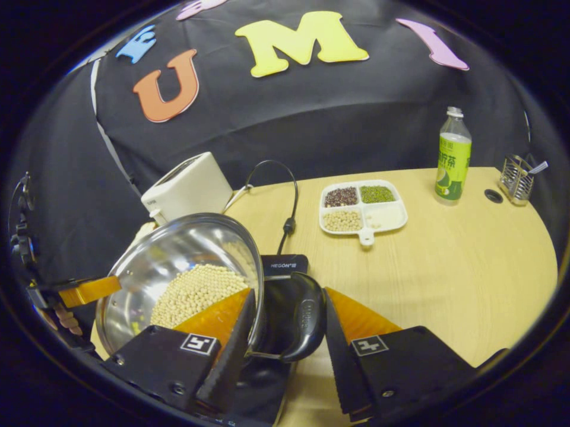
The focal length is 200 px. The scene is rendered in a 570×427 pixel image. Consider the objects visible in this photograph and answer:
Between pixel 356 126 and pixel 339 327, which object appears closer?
pixel 339 327

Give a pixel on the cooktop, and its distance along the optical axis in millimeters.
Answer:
(286, 265), 237 millimeters

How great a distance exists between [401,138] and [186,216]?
1.950ft

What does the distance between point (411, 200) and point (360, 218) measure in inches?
5.11

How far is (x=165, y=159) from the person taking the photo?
60.1cm

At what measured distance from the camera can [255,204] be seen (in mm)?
474

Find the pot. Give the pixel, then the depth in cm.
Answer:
(185, 243), 24.7 cm

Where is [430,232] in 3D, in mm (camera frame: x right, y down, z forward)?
(243, 35, 250)

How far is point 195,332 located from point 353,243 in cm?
26.8

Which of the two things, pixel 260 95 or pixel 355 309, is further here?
pixel 260 95

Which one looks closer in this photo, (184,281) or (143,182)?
(184,281)

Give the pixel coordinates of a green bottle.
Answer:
[452,154]

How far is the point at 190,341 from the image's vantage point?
6.2 cm

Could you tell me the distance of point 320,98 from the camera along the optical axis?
0.445m

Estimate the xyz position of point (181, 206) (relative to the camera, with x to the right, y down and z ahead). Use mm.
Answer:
(-206, -18, 344)

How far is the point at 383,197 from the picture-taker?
1.123 feet

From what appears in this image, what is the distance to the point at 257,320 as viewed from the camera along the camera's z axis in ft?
0.360

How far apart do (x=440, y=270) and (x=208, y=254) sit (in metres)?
0.330

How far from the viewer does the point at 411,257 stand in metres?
0.232

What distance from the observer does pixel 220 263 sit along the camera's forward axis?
23.5 cm

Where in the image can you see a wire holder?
(518, 178)
